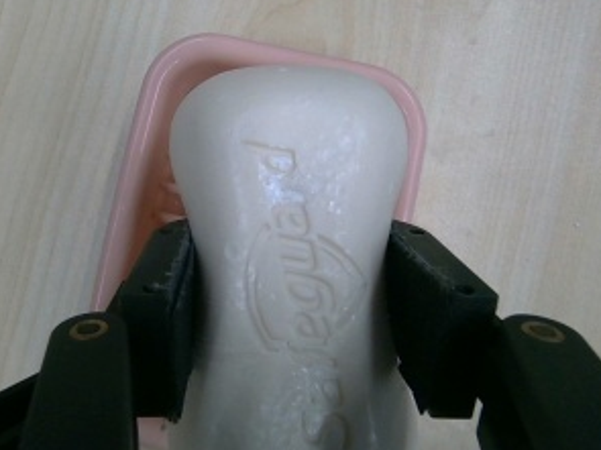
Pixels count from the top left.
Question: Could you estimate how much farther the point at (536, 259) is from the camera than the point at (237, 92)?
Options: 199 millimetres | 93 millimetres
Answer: 93 millimetres

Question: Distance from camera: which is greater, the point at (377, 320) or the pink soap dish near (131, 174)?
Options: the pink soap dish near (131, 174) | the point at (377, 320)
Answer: the pink soap dish near (131, 174)

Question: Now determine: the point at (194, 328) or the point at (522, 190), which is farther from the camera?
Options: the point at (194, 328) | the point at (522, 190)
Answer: the point at (522, 190)

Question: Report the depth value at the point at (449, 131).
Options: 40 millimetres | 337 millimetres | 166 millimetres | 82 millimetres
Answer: 166 millimetres

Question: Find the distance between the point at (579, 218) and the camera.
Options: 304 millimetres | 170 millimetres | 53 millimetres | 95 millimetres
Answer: 170 millimetres

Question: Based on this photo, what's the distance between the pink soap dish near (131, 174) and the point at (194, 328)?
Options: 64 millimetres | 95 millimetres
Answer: 64 millimetres

